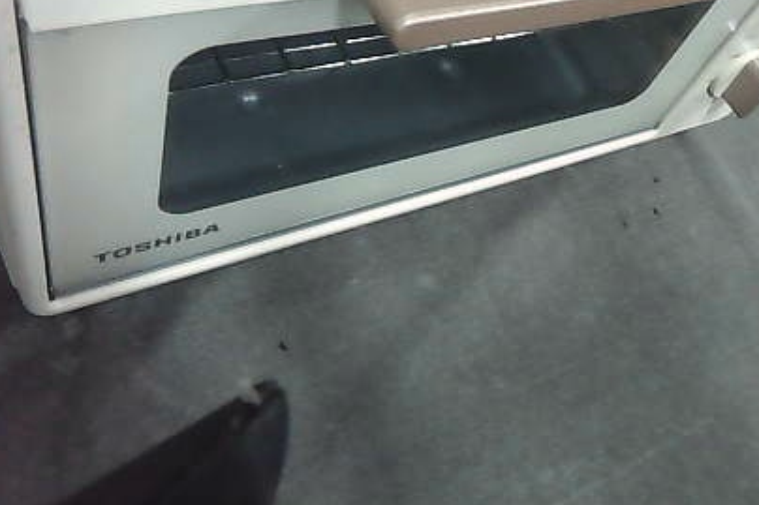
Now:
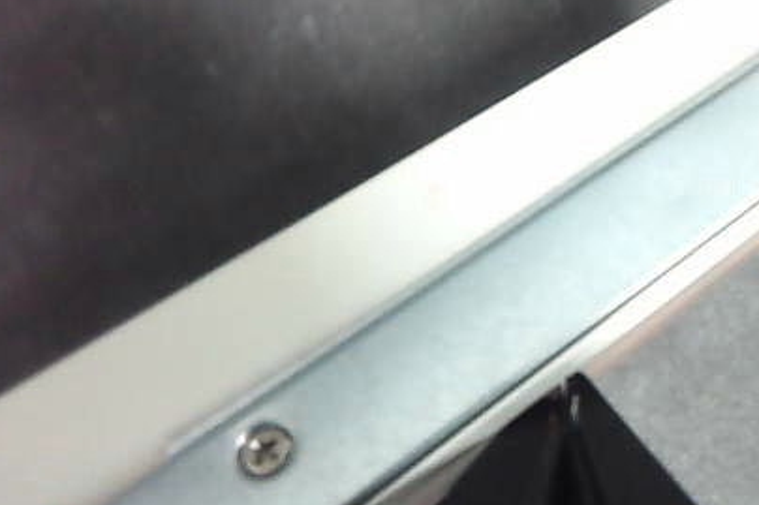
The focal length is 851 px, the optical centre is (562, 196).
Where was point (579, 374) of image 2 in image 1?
moved
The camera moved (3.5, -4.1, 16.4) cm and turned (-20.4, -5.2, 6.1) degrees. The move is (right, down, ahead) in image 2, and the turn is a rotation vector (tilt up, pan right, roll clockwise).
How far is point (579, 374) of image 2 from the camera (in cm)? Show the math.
Same point in image 1: it moved, so can't triangulate
Depth by eye ≈ 11.1 cm
